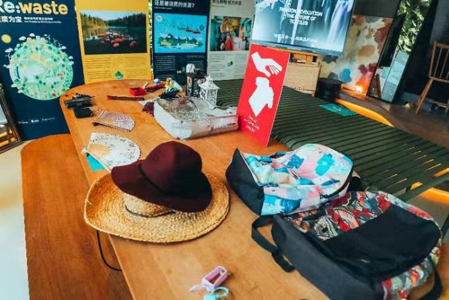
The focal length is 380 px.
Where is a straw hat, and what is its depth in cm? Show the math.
Pixel: (152, 190)
Edge pixels: (84, 207), (227, 190)
Size in the image = sqrt((227 - 84)^2 + (207 - 190)^2) = 144 px
True size: about 39.1 cm
Depth = focal length * true size / size in the image = 380 * 39.1 / 144 = 103.2 cm
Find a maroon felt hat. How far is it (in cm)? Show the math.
Pixel: (167, 178)
Edge pixels: (111, 170), (210, 185)
Size in the image = sqrt((210 - 111)^2 + (185 - 170)^2) = 100 px
True size: about 26.5 cm
Depth = focal length * true size / size in the image = 380 * 26.5 / 100 = 100.7 cm
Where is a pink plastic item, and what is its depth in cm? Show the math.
Pixel: (212, 280)
Edge pixels: (191, 291), (227, 270)
Size in the image = sqrt((227 - 191)^2 + (291 - 270)^2) = 42 px
True size: about 9.8 cm
Depth = focal length * true size / size in the image = 380 * 9.8 / 42 = 88.7 cm
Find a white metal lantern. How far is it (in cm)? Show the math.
Pixel: (209, 92)
Edge pixels: (206, 77), (212, 106)
Size in the image = sqrt((212 - 206)^2 + (106 - 77)^2) = 30 px
True size: about 14.1 cm
Depth = focal length * true size / size in the image = 380 * 14.1 / 30 = 178.6 cm
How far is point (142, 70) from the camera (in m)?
2.710
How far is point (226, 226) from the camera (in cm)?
107.7
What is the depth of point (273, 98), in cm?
144.0
